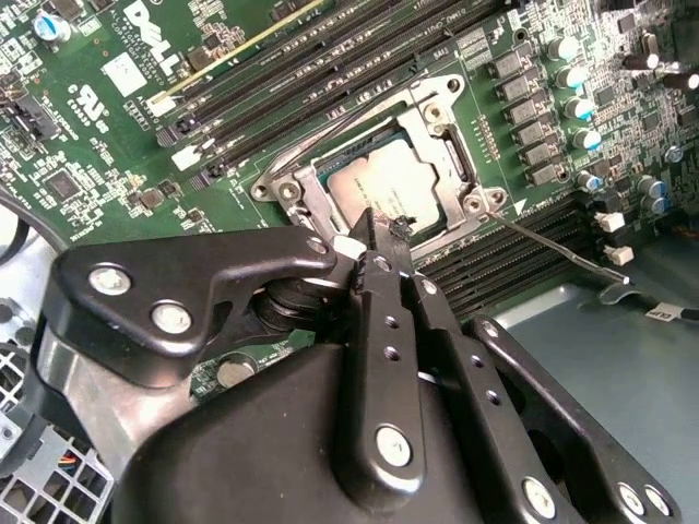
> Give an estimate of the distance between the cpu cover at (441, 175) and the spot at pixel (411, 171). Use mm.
14 mm.
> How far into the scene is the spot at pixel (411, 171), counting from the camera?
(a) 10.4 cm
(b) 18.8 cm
(b) 18.8 cm
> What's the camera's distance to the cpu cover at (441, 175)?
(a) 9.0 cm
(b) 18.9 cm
(b) 18.9 cm
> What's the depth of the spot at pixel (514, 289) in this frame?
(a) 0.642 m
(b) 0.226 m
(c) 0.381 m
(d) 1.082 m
(b) 0.226 m
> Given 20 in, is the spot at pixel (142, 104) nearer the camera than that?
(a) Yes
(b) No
(a) Yes
